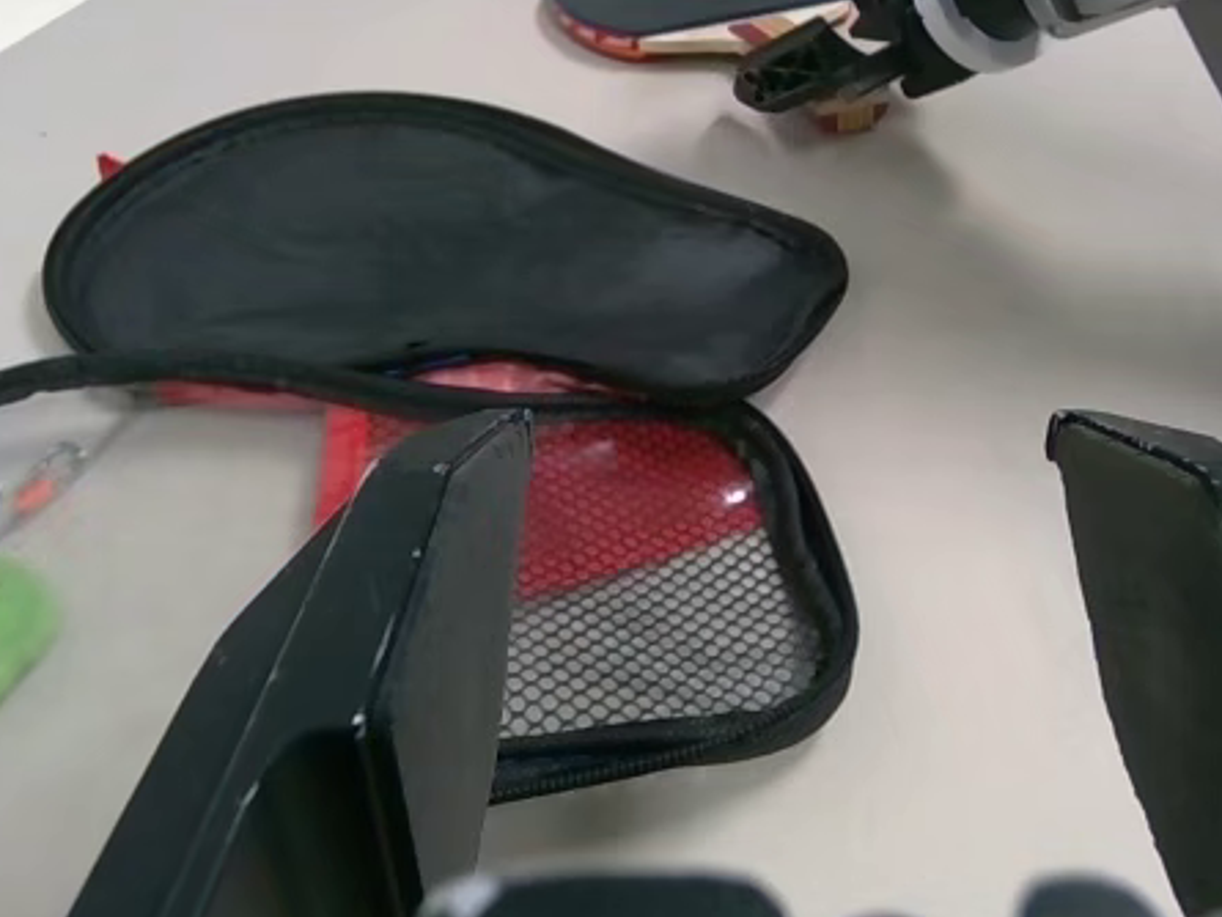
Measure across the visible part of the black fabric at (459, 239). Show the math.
Physical span ≈ 27.2 cm
Opposite edges: (77, 208), (844, 272)
Span in pixels = √((844 − 77)² + (272 − 208)²) = 770 px
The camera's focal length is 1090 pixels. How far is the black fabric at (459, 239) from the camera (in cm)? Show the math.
Distance from the camera = focal length × physical span / span in pixels = 1090 × 27.2 / 770 = 38.5 cm
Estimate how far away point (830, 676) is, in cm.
22.4
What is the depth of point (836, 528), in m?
0.267
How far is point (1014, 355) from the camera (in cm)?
32.0
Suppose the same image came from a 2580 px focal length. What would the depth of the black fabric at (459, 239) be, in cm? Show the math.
Distance from the camera = focal length × physical span / span in pixels = 2580 × 27.2 / 770 = 91.1 cm
